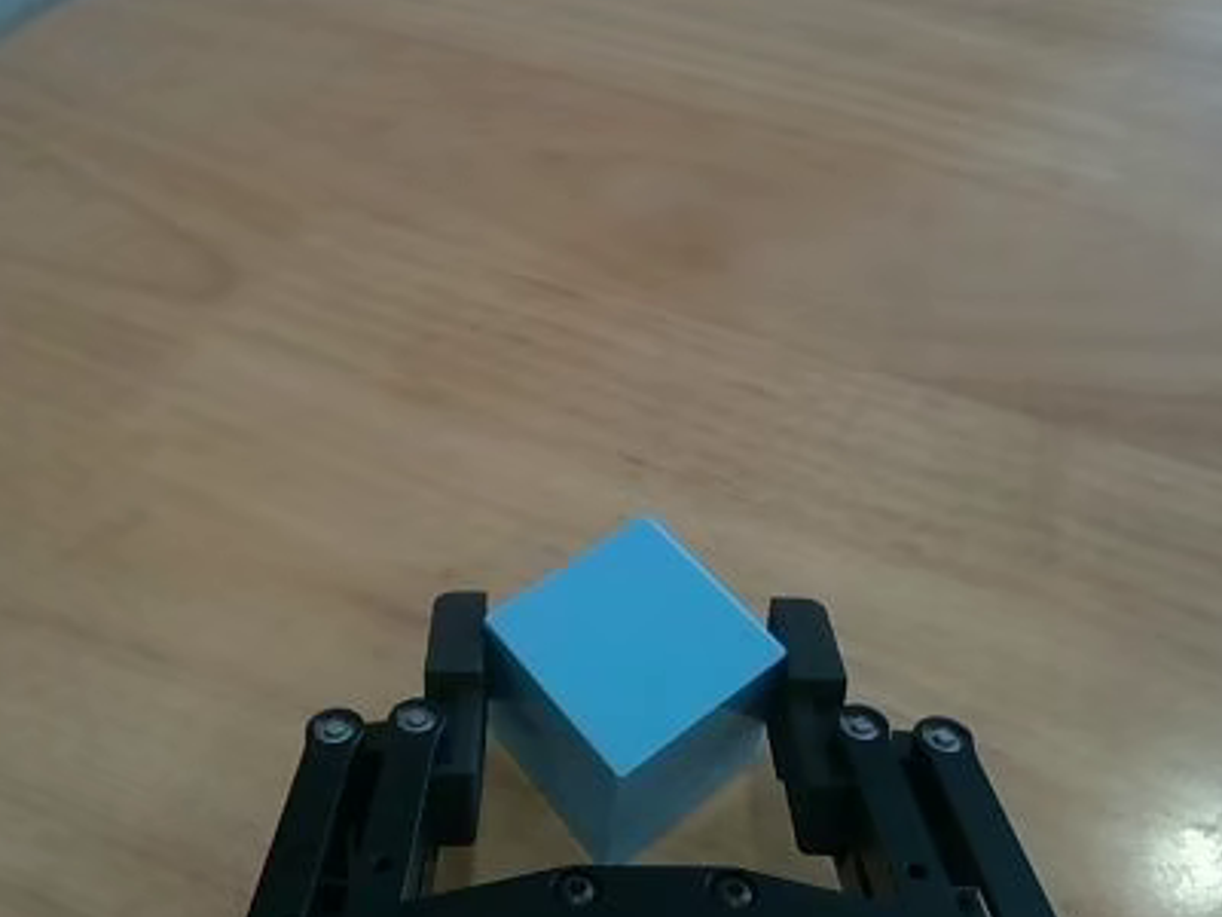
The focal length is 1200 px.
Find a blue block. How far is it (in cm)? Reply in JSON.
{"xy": [633, 667], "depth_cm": 16.0}
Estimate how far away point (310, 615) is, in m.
0.199
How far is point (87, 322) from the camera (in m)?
0.246
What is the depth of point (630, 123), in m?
0.306
